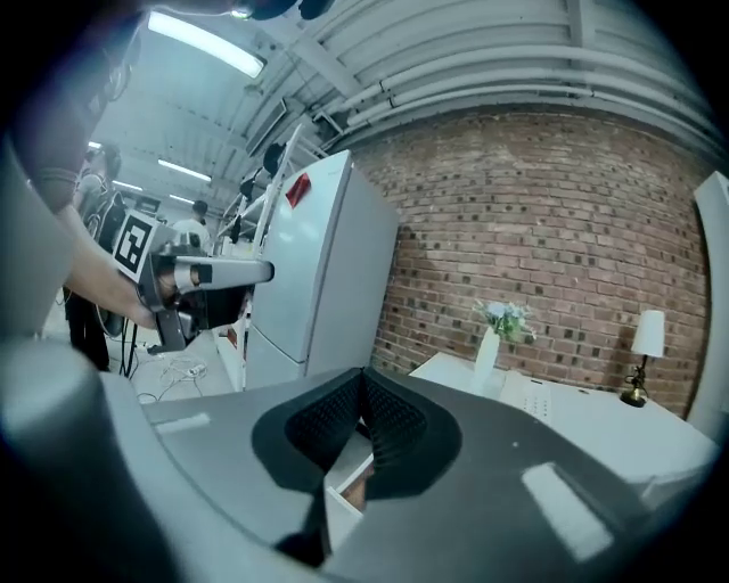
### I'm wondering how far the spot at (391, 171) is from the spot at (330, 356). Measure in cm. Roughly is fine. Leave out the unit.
138

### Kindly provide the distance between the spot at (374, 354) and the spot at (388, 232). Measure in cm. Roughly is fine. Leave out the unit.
77

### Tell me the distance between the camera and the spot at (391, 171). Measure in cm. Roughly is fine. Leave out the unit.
120

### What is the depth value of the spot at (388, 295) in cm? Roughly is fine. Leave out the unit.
109

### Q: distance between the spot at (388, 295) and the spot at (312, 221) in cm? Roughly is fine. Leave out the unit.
66

